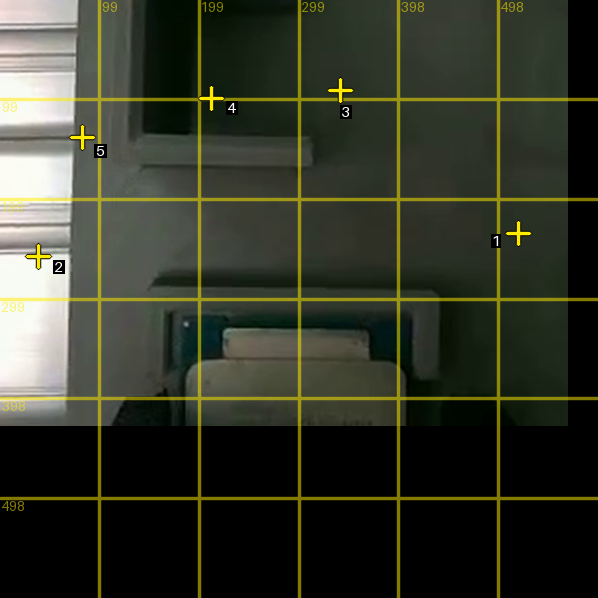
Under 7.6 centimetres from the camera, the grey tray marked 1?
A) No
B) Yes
A
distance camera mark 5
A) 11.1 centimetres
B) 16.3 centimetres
B
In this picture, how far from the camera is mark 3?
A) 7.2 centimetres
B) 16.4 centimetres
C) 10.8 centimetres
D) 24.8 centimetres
B
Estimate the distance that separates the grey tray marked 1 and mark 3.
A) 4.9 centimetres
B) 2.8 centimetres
A
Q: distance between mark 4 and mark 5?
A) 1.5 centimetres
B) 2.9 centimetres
B
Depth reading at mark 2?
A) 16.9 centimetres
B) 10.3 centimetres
A
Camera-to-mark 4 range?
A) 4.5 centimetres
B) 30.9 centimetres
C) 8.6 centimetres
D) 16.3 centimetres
D
